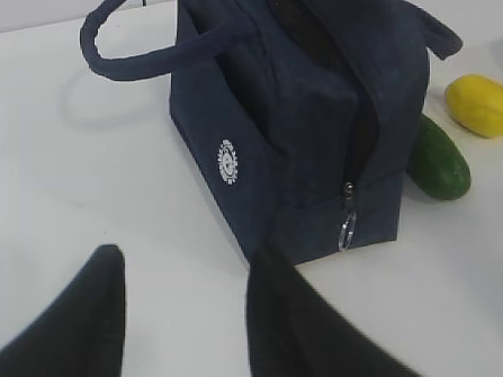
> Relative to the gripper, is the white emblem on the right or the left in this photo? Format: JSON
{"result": "right"}
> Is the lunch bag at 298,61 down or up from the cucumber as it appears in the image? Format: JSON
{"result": "up"}
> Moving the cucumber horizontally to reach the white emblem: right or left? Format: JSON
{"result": "left"}
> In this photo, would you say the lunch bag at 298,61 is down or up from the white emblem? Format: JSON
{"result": "up"}
